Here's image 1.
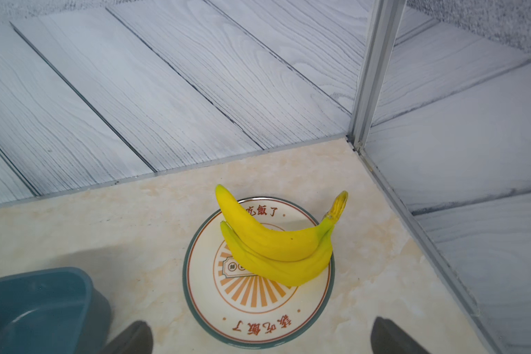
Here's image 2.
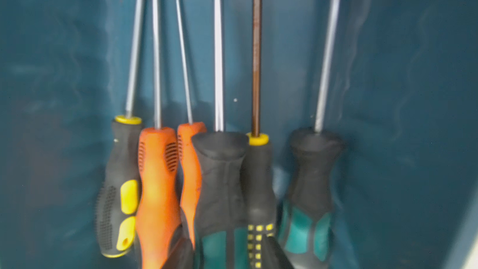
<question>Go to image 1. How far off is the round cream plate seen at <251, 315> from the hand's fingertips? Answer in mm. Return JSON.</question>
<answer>{"result_mm": 202}</answer>
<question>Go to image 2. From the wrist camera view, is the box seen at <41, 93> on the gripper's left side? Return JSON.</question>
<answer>{"result": true}</answer>
